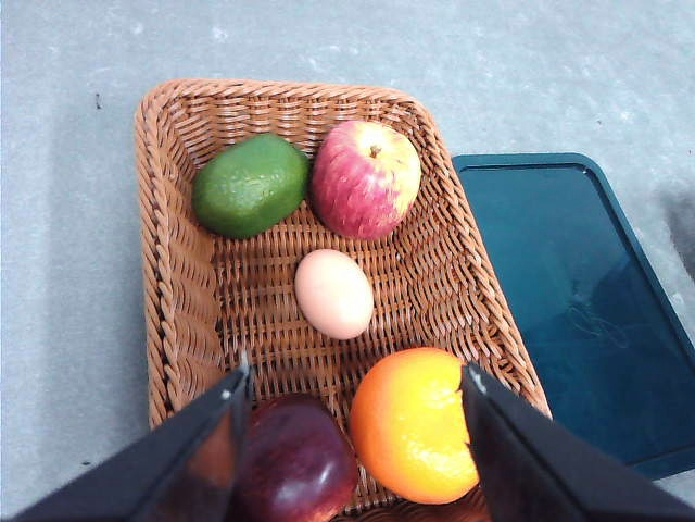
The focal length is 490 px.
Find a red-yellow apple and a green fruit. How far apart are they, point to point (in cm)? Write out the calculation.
Red-yellow apple: at (365, 178), depth ≈ 29.6 cm
Green fruit: at (252, 185), depth ≈ 29.0 cm
Difference across the image ≈ 6.7 cm
Depth difference = 29.6 - 29.0 = 0.6 cm
Distance = sqrt(difference across the image^2 + depth difference^2) = sqrt(6.7^2 + 0.6^2) = 6.7 cm
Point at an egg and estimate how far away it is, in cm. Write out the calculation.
Pixel: (333, 294)
Edges: (301, 261), (367, 326)
Apparent size = sqrt((367 - 301)^2 + (326 - 261)^2) = 93 px
Physical size ≈ 5.6 cm
Distance = focal length * physical size / apparent size = 490 * 5.6 / 93 = 29.5 cm
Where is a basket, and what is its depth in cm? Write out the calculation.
Pixel: (218, 293)
Edges: (143, 260), (481, 242)
Apparent size = sqrt((481 - 143)^2 + (260 - 242)^2) = 338 px
Physical size ≈ 19.9 cm
Distance = focal length * physical size / apparent size = 490 * 19.9 / 338 = 28.8 cm
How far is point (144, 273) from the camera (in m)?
0.25
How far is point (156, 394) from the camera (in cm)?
22.3
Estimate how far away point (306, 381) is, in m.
0.30
